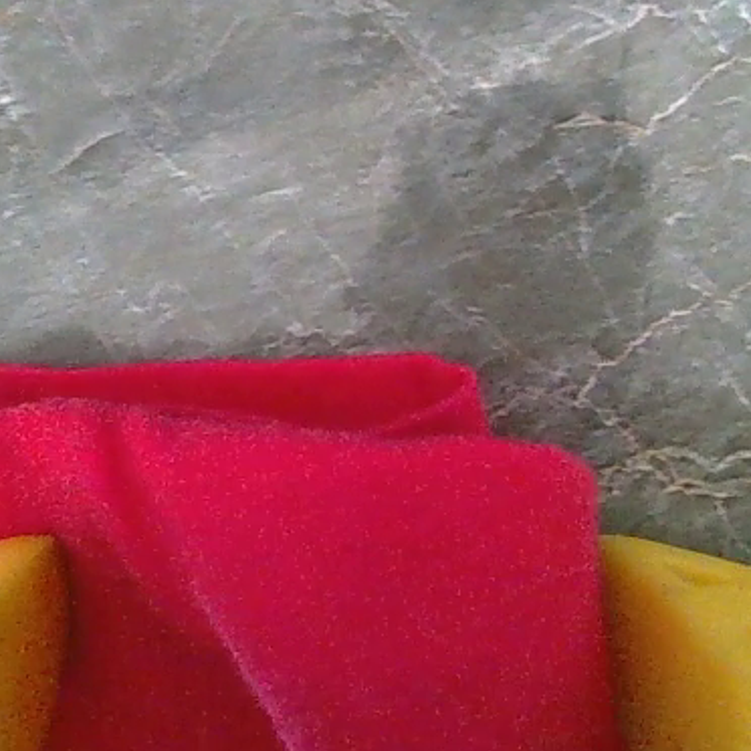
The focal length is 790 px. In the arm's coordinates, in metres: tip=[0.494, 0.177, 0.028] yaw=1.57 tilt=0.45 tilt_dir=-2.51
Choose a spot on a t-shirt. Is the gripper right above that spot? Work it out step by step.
T-shirt: at (336, 566)
Where the gripper would land: (326, 573)
Offset right in the image ≈ 0.004 m
Offset up in the image ≈ 0.007 m
Image right, in the arm's axes = (cos(yaw), sin(yaw)) = (cos(1.57), sin(1.57)) = (0.001, 1.000)
Image up, in the arm's axes = (-sin(yaw), cos(yaw)) = (-1.000, 0.001)
Move = offset right * image right + offset up * image up = 0.004 * (0.001, 1.000) + 0.007 * (-1.000, 0.001) = (-0.007, 0.004) m
Goal = tip + move = (0.494, 0.177) + (-0.007, 0.004) = (0.487, 0.181) m
Length of the move = sqrt((-0.007)^2 + 0.004^2) = 0.008 m
Lined up (within 0.02 m)? 0.008 < 0.02, so yes
